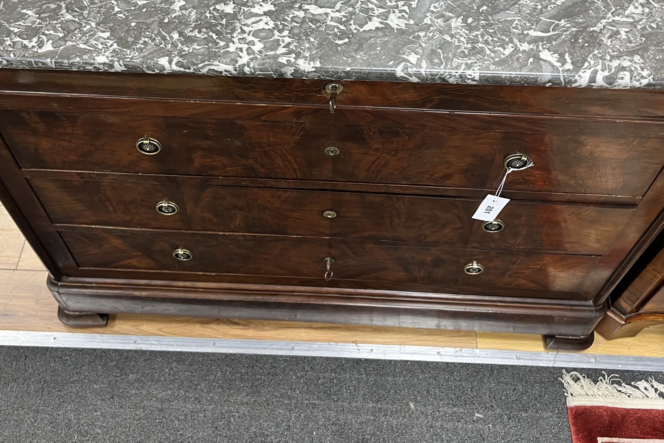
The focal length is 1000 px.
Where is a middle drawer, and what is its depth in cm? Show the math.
Position in the image: (329, 213)
Opposite edges: (38, 195), (633, 222)
Apparent span = sqrt((633 - 38)^2 + (222 - 195)^2) = 596 px
True span: about 106.5 cm
Distance from the camera = focal length * true span / apparent span = 1000 * 106.5 / 596 = 178.7 cm
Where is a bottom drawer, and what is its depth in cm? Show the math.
Position in the image: (341, 267)
Opposite edges: (64, 240), (601, 280)
Apparent span = sqrt((601 - 64)^2 + (280 - 240)^2) = 538 px
True span: about 103.5 cm
Distance from the camera = focal length * true span / apparent span = 1000 * 103.5 / 538 = 192.4 cm
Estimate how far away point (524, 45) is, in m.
1.484
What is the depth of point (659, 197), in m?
1.702
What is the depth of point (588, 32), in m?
1.502
